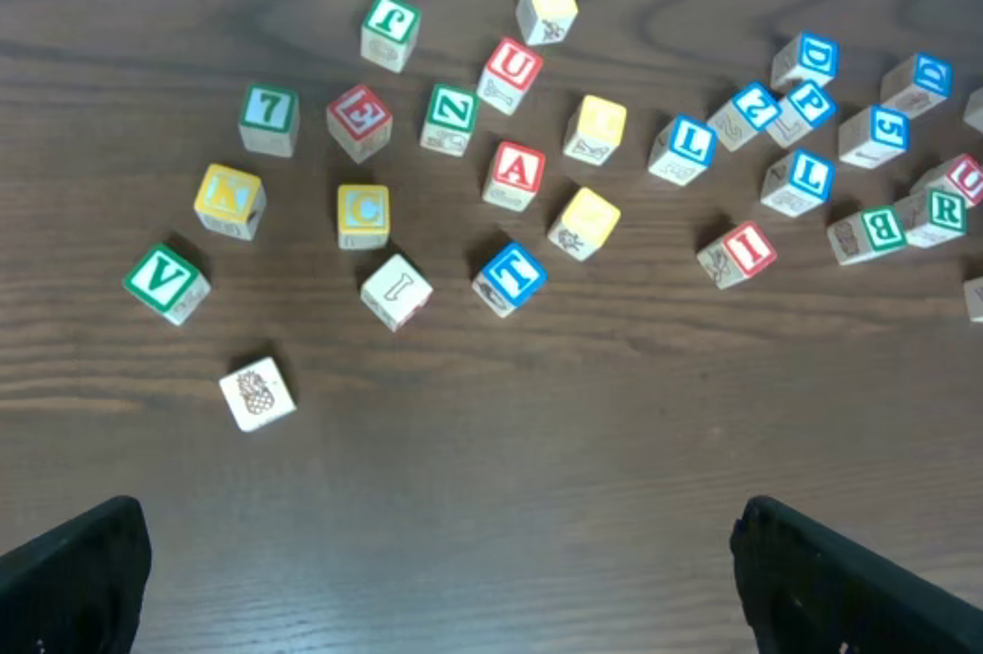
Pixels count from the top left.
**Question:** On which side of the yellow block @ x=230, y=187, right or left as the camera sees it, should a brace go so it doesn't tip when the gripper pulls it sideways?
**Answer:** right

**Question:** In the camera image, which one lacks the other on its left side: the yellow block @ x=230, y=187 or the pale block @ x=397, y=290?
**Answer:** the yellow block

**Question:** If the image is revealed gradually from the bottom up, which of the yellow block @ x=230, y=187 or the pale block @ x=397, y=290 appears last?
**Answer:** the yellow block

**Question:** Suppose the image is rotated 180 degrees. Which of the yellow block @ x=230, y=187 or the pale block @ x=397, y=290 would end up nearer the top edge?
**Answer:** the pale block

